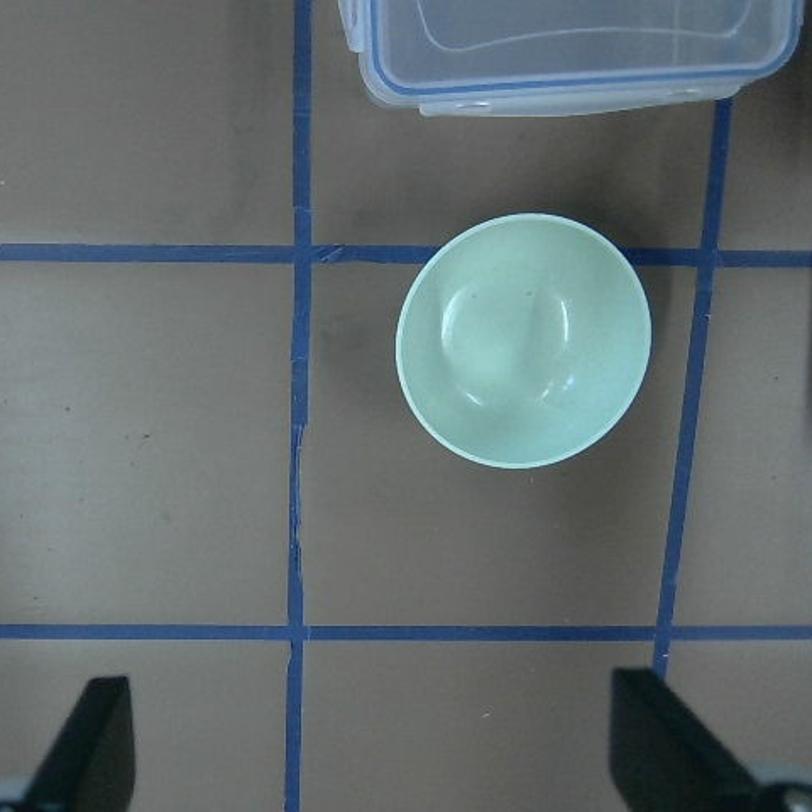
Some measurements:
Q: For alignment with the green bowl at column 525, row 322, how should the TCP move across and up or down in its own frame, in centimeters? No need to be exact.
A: 12 right and 7 up
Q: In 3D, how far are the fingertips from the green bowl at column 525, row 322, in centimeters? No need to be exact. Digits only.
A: 34
